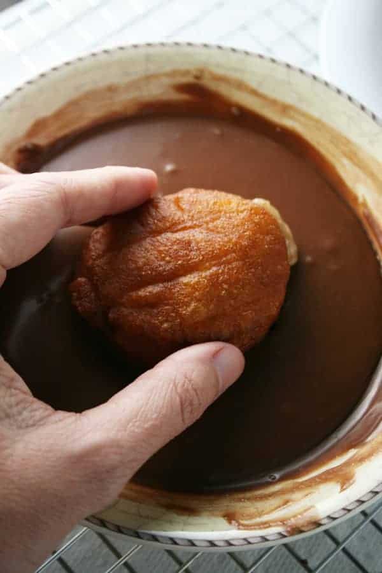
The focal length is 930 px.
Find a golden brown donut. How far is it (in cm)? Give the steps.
Pixel: (186, 273)
Endpoints: (73, 298), (295, 248)
Size in the image = √((295 − 73)² + (298 − 248)²) = 228 px
Physical size ≈ 8.7 cm
Distance from the camera = focal length × physical size ÷ size in the image = 930 × 8.7 ÷ 228 = 35.5 cm
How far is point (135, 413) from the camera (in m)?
0.311
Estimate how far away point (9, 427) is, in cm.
30.4
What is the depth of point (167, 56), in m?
0.415
